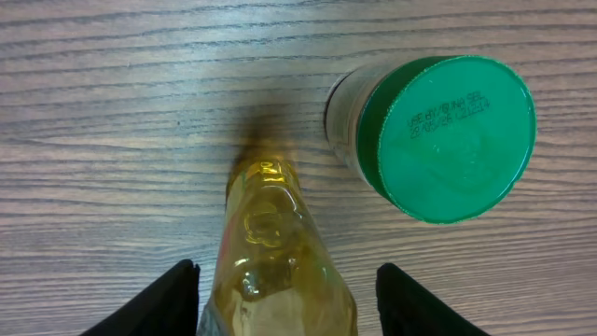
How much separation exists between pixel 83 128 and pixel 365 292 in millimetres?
218

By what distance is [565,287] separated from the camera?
25.9 cm

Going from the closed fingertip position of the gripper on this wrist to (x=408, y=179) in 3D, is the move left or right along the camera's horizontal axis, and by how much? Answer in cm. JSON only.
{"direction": "right", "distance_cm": 4.3}

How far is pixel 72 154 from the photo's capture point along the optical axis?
173 millimetres

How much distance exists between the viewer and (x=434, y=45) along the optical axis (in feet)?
0.610

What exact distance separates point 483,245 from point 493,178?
0.474ft

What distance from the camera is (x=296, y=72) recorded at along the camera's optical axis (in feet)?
0.585

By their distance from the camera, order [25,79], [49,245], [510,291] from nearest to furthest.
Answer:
[25,79]
[49,245]
[510,291]

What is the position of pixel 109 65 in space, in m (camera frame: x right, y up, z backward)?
(-0.102, 0.055, -0.163)

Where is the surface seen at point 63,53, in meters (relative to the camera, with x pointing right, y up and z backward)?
(-0.123, 0.060, -0.159)

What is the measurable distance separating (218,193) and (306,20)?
11.6 centimetres

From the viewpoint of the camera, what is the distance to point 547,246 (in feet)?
0.798

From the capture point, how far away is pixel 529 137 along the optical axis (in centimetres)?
11.7

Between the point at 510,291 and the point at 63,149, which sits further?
the point at 510,291

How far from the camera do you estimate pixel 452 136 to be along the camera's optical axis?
0.112m

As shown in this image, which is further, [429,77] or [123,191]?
[123,191]

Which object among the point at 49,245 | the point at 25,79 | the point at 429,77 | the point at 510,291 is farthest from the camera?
the point at 510,291

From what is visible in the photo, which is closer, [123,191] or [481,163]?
[481,163]

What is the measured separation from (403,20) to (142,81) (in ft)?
0.510

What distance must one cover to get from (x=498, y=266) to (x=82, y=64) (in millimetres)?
320

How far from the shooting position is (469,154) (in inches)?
4.53

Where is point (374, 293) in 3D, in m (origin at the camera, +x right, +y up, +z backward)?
(0.060, -0.097, -0.231)

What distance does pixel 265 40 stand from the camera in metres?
0.171

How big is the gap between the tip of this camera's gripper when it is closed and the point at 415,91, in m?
0.076

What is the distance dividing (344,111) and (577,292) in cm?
28.5

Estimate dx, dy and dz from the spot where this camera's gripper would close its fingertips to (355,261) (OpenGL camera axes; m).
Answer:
(0.044, -0.035, -0.126)

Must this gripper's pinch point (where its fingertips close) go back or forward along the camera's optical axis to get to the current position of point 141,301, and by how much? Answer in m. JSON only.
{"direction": "back", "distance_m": 0.027}
